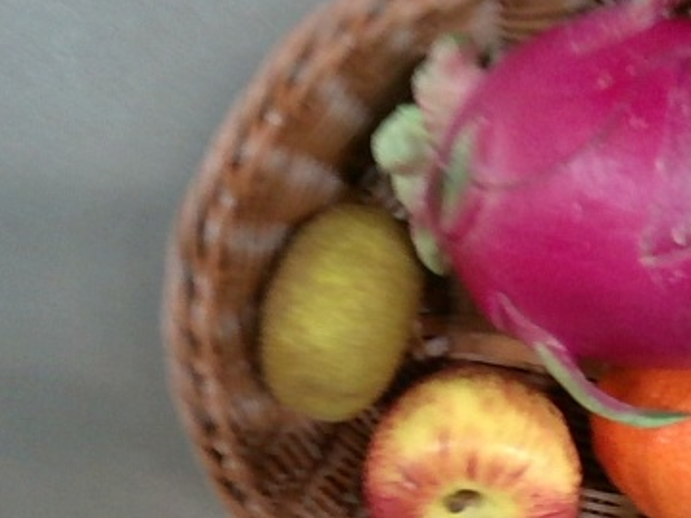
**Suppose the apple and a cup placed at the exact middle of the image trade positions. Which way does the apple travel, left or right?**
left

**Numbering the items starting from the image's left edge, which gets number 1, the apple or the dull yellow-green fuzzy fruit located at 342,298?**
the dull yellow-green fuzzy fruit

